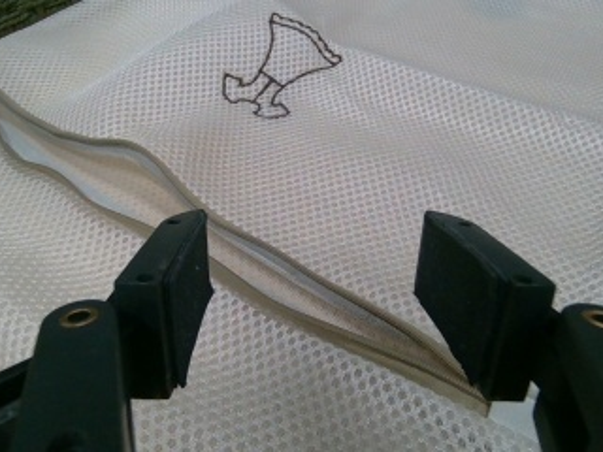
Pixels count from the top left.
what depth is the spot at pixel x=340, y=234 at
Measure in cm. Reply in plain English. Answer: Along the camera's viewing axis, the spot at pixel x=340, y=234 is 18 cm out.
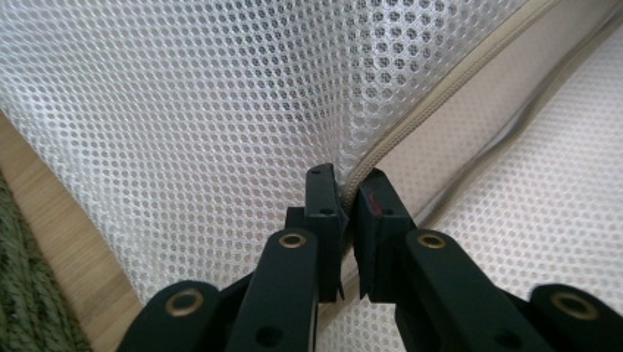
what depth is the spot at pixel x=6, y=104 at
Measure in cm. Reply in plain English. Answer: Along the camera's viewing axis, the spot at pixel x=6, y=104 is 15 cm out.
